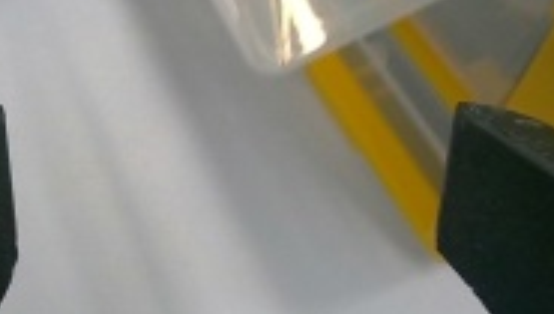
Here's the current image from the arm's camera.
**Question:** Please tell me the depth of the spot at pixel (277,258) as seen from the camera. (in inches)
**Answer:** Approx. 13.5 inches

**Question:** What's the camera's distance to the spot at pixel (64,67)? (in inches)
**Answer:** Approx. 15.6 inches

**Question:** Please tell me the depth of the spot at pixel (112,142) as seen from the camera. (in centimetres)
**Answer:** Approx. 37.4 centimetres

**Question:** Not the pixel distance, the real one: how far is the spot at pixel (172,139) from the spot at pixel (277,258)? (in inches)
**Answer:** Approx. 3.7 inches

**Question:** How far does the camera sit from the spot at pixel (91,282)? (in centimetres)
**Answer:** Approx. 33.9 centimetres

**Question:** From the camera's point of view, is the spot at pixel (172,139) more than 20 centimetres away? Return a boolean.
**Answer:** True

